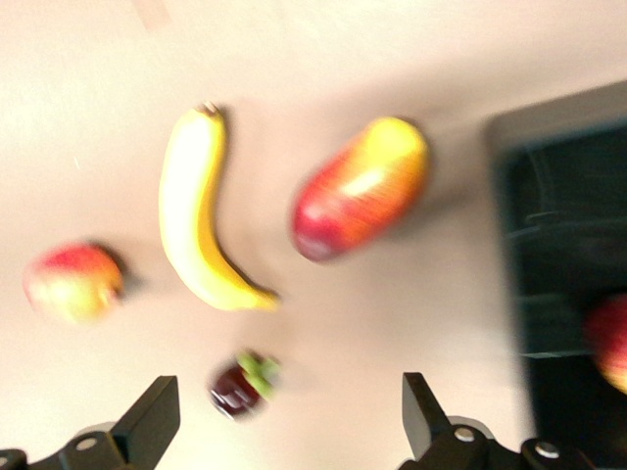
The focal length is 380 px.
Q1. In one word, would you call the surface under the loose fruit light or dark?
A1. Light

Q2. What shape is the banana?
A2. It is long and curved, with narrower ends.

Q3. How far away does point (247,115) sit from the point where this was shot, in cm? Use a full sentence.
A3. From the look of it, point (247,115) is 29.3 centimetres from the camera.

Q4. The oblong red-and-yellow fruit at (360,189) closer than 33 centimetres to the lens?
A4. Yes.

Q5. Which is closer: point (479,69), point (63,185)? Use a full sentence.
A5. Comparing how far point (479,69) and point (63,185) are from the camera, the nearer is point (479,69).

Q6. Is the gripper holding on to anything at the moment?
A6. No, it's empty.

